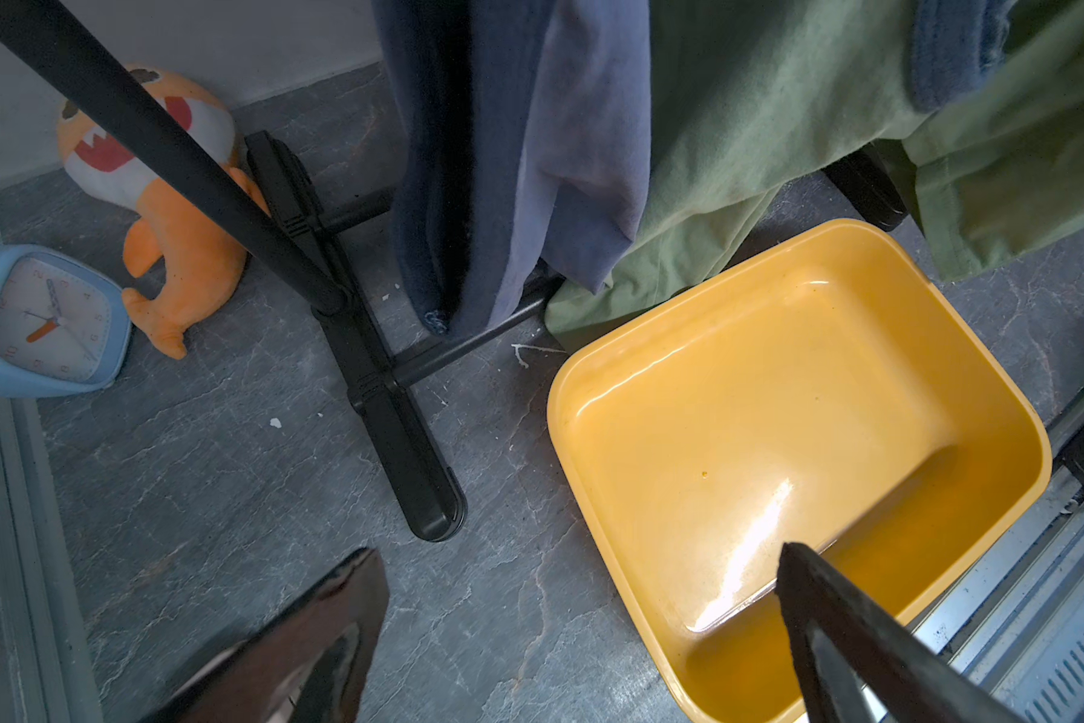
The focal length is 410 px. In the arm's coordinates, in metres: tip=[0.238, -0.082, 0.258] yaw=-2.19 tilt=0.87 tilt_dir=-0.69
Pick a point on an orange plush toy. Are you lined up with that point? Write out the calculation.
Orange plush toy: pixel (171, 232)
Spot straight below the gripper: (557, 540)
Error right in the image ≈ -0.312 m
Error up in the image ≈ 0.214 m
Image right, in the arm's axes = (cos(yaw), sin(yaw)) = (cos(-2.19), sin(-2.19)) = (-0.580, -0.814)
Image up, in the arm's axes = (-sin(yaw), cos(yaw)) = (0.814, -0.580)
Move = error right * image right + error up * image up = -0.312 * (-0.580, -0.814) + 0.214 * (0.814, -0.580) = (0.355, 0.130) m
New position = tip + move = (0.238, -0.082) + (0.355, 0.130) = (0.593, 0.048) m
Distance to move = sqrt(0.355^2 + 0.130^2) = 0.378 m
Lined up (within 0.02 m)? 0.378 >= 0.02, so no
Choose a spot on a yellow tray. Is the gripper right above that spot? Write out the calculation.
Yellow tray: pixel (804, 406)
Spot straight below the gripper: (557, 540)
Error right in the image ≈ 0.225 m
Error up in the image ≈ 0.103 m
Image right, in the arm's axes = (cos(yaw), sin(yaw)) = (cos(-2.19), sin(-2.19)) = (-0.580, -0.814)
Image up, in the arm's axes = (-sin(yaw), cos(yaw)) = (0.814, -0.580)
Move = error right * image right + error up * image up = 0.225 * (-0.580, -0.814) + 0.103 * (0.814, -0.580) = (-0.047, -0.243) m
New position = tip + move = (0.238, -0.082) + (-0.047, -0.243) = (0.191, -0.325) m
Distance to move = sqrt((-0.047)^2 + (-0.243)^2) = 0.248 m
Lined up (within 0.02 m)? 0.248 >= 0.02, so no
